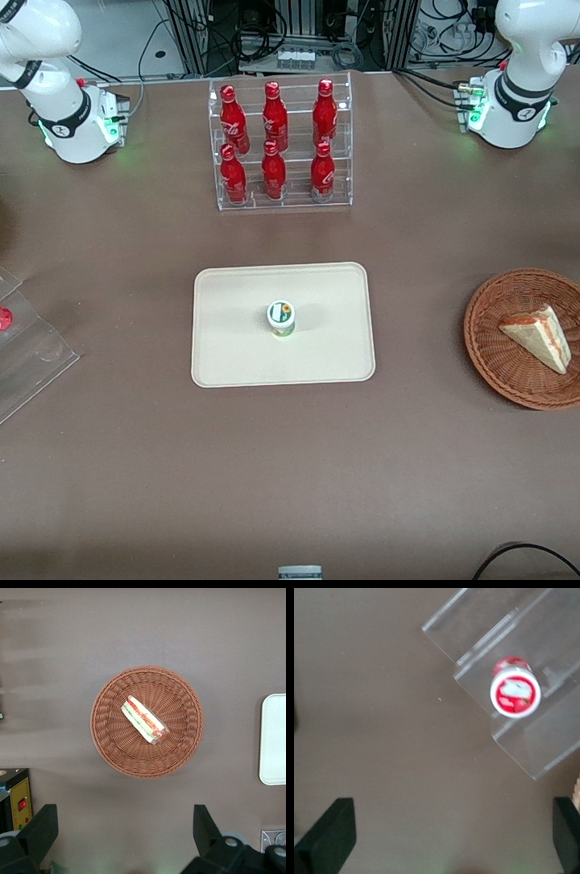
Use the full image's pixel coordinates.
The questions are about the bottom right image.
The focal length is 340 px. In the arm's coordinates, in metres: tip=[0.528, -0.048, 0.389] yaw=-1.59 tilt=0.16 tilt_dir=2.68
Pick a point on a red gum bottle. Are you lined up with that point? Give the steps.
Red gum bottle: at (515, 687)
Where the gripper would land: (487, 650)
Gap right in the picture ≈ 0.035 m
Gap up in the picture ≈ -0.013 m
Picture right, in the arm's axes = (cos(yaw), sin(yaw)) = (cos(-1.59), sin(-1.59)) = (-0.019, -1.000)
Picture up, in the arm's axes = (-sin(yaw), cos(yaw)) = (1.000, -0.019)
Move = gap right · picture right + gap up · picture up = 0.035 · (-0.019, -1.000) + (-0.013) · (1.000, -0.019) = (-0.014, -0.035) m
Goal = tip + move = (0.528, -0.048) + (-0.014, -0.035) = (0.514, -0.083) m
Distance to move = √((-0.014)² + (-0.035)²) = 0.038 m
Lined up (within 0.02 m)? 0.038 ≥ 0.02, so no
